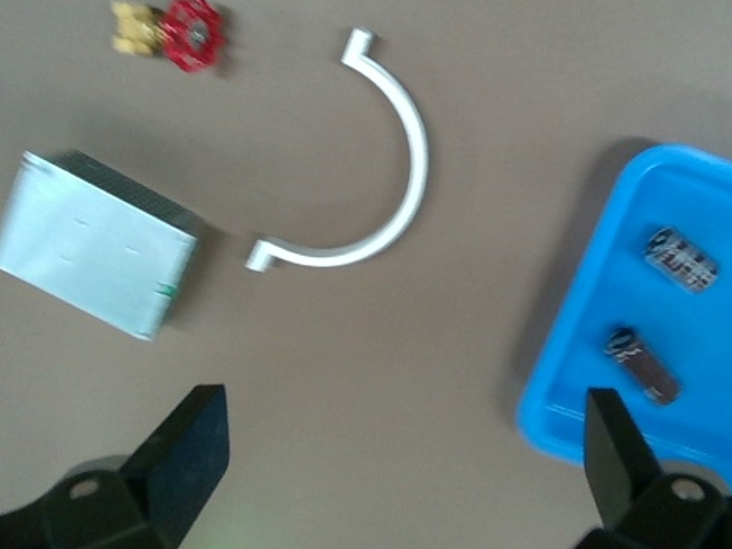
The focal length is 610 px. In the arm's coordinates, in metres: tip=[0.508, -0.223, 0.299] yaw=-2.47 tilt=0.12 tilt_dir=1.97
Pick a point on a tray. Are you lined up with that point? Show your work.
Tray: at (568, 391)
Spot straight below the gripper: (443, 188)
Offset right in the image ≈ 0.098 m
Offset up in the image ≈ -0.172 m
Image right, in the arm's axes = (cos(yaw), sin(yaw)) = (cos(-2.47), sin(-2.47)) = (-0.783, -0.622)
Image up, in the arm's axes = (-sin(yaw), cos(yaw)) = (0.622, -0.783)
Move = offset right × image right + offset up × image up = 0.098 × (-0.783, -0.622) + (-0.172) × (0.622, -0.783) = (-0.184, 0.074) m
Goal = tip + move = (0.508, -0.223) + (-0.184, 0.074) = (0.324, -0.149) m
Distance to move = √((-0.184)² + 0.074²) = 0.198 m
Lined up (within 0.02 m)? 0.198 ≥ 0.02, so no
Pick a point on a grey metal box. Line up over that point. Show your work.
Grey metal box: at (91, 243)
Spot straight below the gripper: (443, 188)
Offset right in the image ≈ -0.261 m
Offset up in the image ≈ -0.030 m
Image right, in the arm's axes = (cos(yaw), sin(yaw)) = (cos(-2.47), sin(-2.47)) = (-0.783, -0.622)
Image up, in the arm's axes = (-sin(yaw), cos(yaw)) = (0.622, -0.783)
Move = offset right × image right + offset up × image up = -0.261 × (-0.783, -0.622) + (-0.030) × (0.622, -0.783) = (0.186, 0.186) m
Goal = tip + move = (0.508, -0.223) + (0.186, 0.186) = (0.694, -0.037) m
Distance to move = √(0.186² + 0.186²) = 0.263 m
Lined up before moving (within 0.02 m)? 0.263 ≥ 0.02, so no
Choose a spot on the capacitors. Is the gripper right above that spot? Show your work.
Capacitors: at (682, 259)
Spot straight below the gripper: (443, 188)
Offset right in the image ≈ 0.172 m
Offset up in the image ≈ -0.049 m
Image right, in the arm's axes = (cos(yaw), sin(yaw)) = (cos(-2.47), sin(-2.47)) = (-0.783, -0.622)
Image up, in the arm's axes = (-sin(yaw), cos(yaw)) = (0.622, -0.783)
Move = offset right × image right + offset up × image up = 0.172 × (-0.783, -0.622) + (-0.049) × (0.622, -0.783) = (-0.165, -0.069) m
Goal = tip + move = (0.508, -0.223) + (-0.165, -0.069) = (0.343, -0.292) m
Distance to move = √((-0.165)² + (-0.069)²) = 0.179 m
Lined up (within 0.02 m)? 0.179 ≥ 0.02, so no
